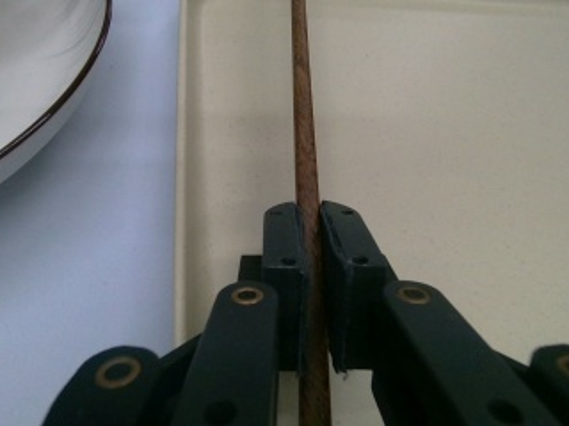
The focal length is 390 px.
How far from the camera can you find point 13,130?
0.385 ft

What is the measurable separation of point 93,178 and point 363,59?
0.122 metres

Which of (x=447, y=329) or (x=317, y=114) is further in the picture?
(x=317, y=114)

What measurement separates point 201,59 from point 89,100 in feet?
0.151

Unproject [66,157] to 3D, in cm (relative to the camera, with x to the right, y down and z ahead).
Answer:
(-7.1, -1.8, 12.3)

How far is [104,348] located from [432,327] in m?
0.080

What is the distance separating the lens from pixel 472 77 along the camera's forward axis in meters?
0.176

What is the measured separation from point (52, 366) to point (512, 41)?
23.5 cm

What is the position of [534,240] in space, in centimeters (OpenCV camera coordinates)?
(8.5, 0.9, 13.4)

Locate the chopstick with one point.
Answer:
[303,107]

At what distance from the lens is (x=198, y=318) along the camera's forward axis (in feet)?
0.328

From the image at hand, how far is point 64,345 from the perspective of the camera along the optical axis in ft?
0.316

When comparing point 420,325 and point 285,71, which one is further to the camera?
point 285,71

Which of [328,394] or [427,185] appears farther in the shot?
[427,185]

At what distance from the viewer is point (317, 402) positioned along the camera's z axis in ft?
0.252

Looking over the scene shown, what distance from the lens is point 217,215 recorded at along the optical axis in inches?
4.69

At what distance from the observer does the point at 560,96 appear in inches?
7.01

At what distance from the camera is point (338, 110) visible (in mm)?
151
